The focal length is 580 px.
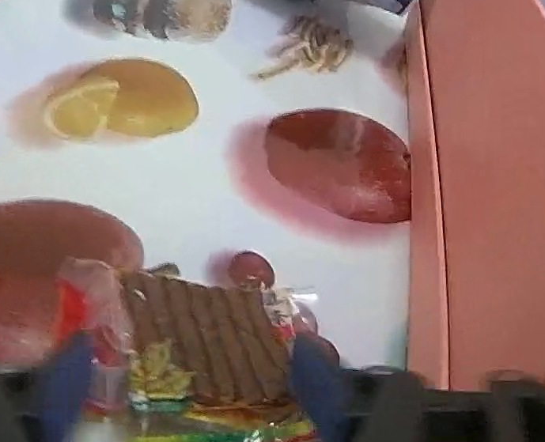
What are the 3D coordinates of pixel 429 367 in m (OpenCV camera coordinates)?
(0.052, 0.047, 0.183)

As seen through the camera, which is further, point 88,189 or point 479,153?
point 88,189

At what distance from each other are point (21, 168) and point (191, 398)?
0.144 m

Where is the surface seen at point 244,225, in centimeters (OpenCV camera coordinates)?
(-1.1, 0.2, 23.9)

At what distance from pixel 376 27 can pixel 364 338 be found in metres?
0.257

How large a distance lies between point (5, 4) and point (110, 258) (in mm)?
208

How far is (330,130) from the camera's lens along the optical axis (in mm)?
298

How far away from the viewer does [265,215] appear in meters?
0.246

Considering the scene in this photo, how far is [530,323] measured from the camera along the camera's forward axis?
131mm

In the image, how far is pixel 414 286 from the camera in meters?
0.230

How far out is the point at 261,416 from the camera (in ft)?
0.455

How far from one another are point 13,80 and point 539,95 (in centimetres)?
23.8

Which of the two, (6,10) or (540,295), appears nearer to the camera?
(540,295)

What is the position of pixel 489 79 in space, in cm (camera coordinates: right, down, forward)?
(8.1, -5.1, 20.3)

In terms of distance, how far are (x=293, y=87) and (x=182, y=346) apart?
207 mm

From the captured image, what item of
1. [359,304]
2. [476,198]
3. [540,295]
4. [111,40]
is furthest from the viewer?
[111,40]

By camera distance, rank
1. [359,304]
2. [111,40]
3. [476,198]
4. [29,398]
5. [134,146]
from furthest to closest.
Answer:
[111,40], [134,146], [359,304], [476,198], [29,398]

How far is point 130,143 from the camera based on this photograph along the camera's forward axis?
0.843ft

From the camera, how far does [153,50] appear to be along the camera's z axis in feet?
1.020

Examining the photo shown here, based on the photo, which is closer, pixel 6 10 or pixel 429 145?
pixel 429 145

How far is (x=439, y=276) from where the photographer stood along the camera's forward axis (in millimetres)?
201

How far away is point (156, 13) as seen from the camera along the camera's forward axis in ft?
1.109
